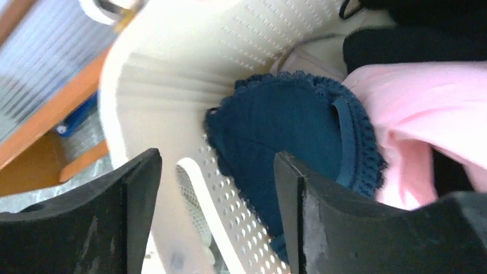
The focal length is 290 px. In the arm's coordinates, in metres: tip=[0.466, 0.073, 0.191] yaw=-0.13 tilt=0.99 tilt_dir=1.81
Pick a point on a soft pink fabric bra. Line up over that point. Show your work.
Soft pink fabric bra: pixel (434, 104)
Spot straight below the gripper: (268, 147)
Offset right in the image ≈ 0.095 m
Offset up in the image ≈ 0.026 m
Image right, in the arm's axes = (cos(yaw), sin(yaw)) = (cos(-0.13), sin(-0.13)) = (0.992, -0.130)
Image up, in the arm's axes = (-sin(yaw), cos(yaw)) = (0.130, 0.992)
Move = offset right × image right + offset up × image up = 0.095 × (0.992, -0.130) + 0.026 × (0.130, 0.992) = (0.098, 0.013) m
Goal = tip + move = (0.466, 0.073) + (0.098, 0.013) = (0.564, 0.086) m
Distance to move = √(0.098² + 0.013²) = 0.099 m
Lined up before the move (within 0.02 m)? 0.099 ≥ 0.02, so no
